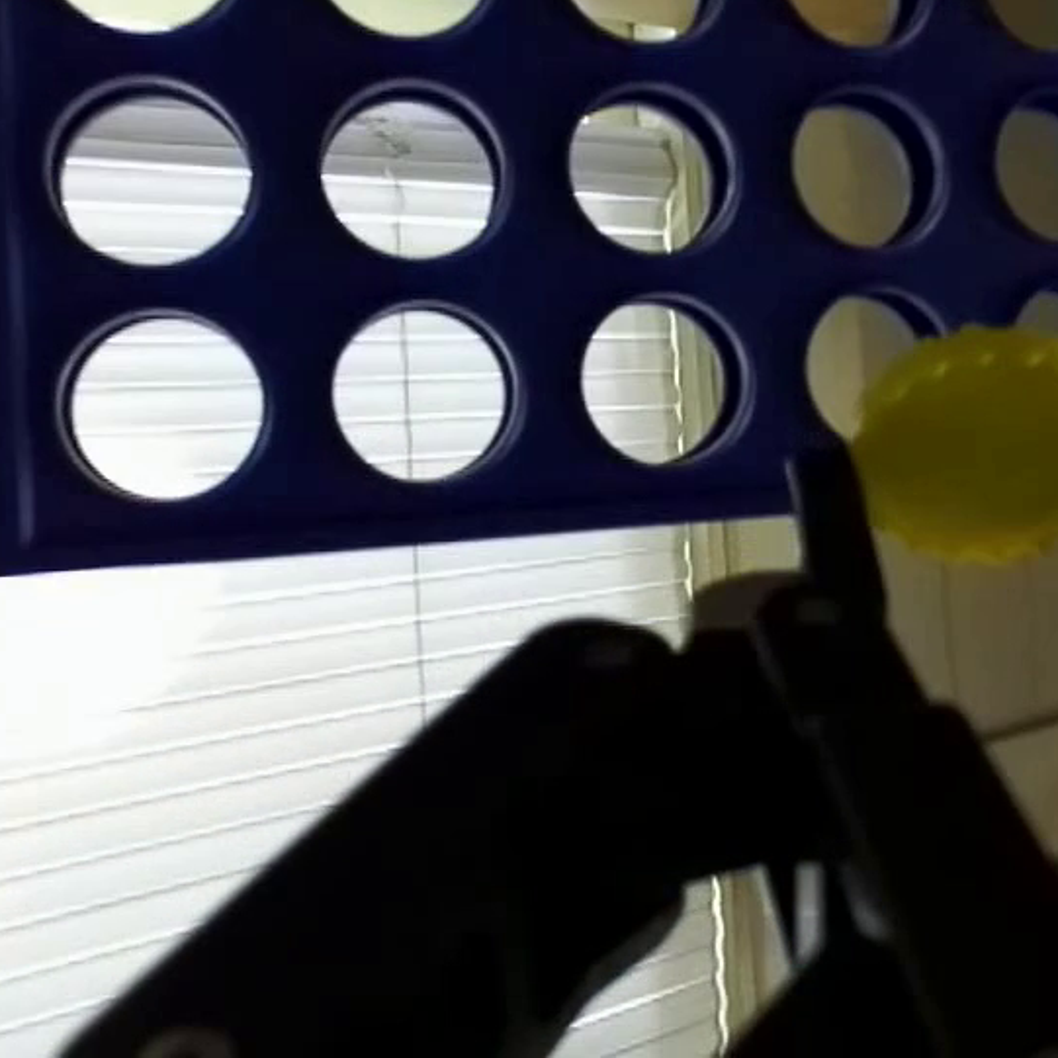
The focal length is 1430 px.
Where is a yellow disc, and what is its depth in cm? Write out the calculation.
Position in the image: (994, 444)
Endpoints: (960, 330), (1023, 560)
Apparent size = √((1023 - 960)² + (560 - 330)²) = 238 px
Actual size ≈ 2.9 cm
Distance from the camera = focal length · actual size / apparent size = 1430 · 2.9 / 238 = 17.4 cm
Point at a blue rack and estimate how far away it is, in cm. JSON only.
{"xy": [751, 65], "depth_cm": 22.3}
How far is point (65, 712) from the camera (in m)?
0.633
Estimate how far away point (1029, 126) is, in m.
0.250
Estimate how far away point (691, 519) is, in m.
0.215
